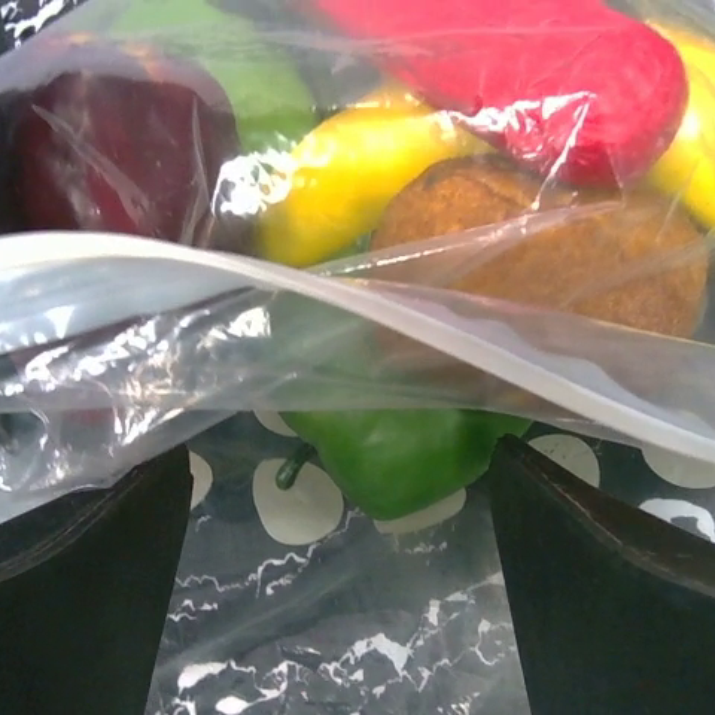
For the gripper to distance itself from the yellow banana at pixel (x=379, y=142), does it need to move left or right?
Left.
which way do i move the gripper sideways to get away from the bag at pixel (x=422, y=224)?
Left.
